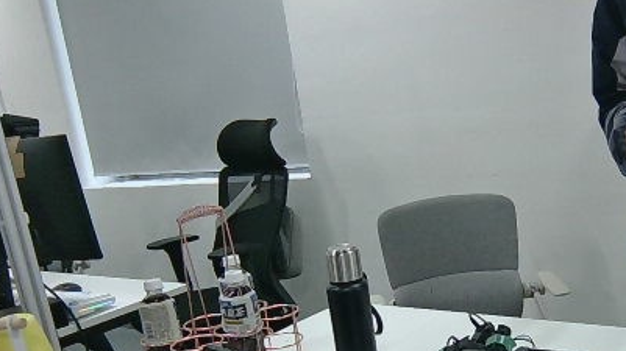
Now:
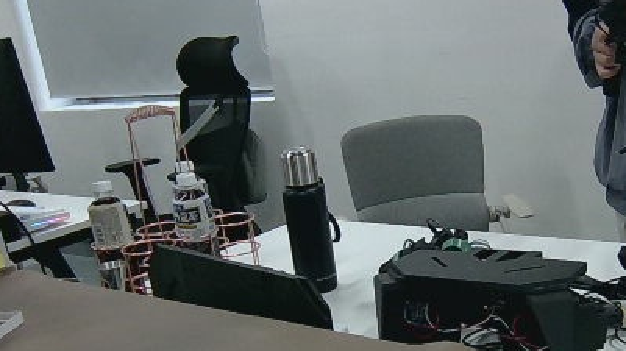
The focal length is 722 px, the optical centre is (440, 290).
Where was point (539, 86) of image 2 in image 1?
[570, 163]
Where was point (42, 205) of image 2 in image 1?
[89, 289]
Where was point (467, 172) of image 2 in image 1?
[502, 249]
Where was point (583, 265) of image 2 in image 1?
out of view
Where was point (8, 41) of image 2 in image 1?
[63, 136]
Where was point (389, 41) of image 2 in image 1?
[422, 121]
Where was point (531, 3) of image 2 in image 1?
[561, 84]
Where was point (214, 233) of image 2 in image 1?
[260, 327]
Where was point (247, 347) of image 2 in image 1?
out of view
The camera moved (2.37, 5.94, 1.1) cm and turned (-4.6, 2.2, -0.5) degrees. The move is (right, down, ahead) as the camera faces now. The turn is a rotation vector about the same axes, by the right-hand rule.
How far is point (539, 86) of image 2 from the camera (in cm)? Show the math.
Match in image 1: (570, 163)
Lens distortion: small
Corrected for the turn = (570, 163) rotated by (4.6, -2.2, 0.5) degrees = (545, 104)
Parallax in y = 104 - 86 = 18 px
Pixels from centre = 104 - 290 = -186 px
Depth = (focal length × move down - pixels from centre × move ahead) / parallax = (722 × 5.94 - (-186) × 1.1) / 18 = (4288.68 - (-204.6)) / 18 = 4493.28 / 18 = 249.6 cm
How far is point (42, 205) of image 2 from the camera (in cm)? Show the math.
Match in image 1: (89, 289)
Lens distortion: small
Corrected for the turn = (89, 289) rotated by (4.6, -2.2, 0.5) degrees = (53, 227)
Parallax in y = 227 - 205 = 22 px
Pixels from centre = 227 - 290 = -63 px
Depth = (focal length × move down - pixels from centre × move ahead) / parallax = (722 × 5.94 - (-63) × 1.1) / 22 = (4288.68 - (-69.3)) / 22 = 4357.98 / 22 = 198.1 cm
